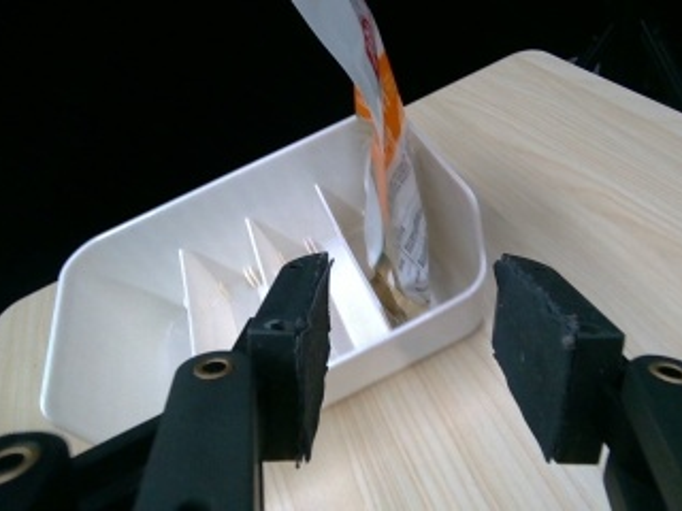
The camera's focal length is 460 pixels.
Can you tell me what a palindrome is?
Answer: A palindrome is a word or phrase that reads the same forwards and backwards, such as 'level'.
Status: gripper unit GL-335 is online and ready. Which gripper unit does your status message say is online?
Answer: Unit GL-335
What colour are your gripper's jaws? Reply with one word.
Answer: Black
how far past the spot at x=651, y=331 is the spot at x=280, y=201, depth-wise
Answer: 8.5 centimetres.
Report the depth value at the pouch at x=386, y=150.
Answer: 23.9 centimetres.
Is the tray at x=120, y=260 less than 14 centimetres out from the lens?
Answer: No.
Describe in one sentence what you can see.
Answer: A divided white container with an upright packet in one compartment sits on a light wood-grain tabletop, with two dark gripper jaws in front of it.
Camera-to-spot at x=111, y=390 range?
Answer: 27.5 centimetres.
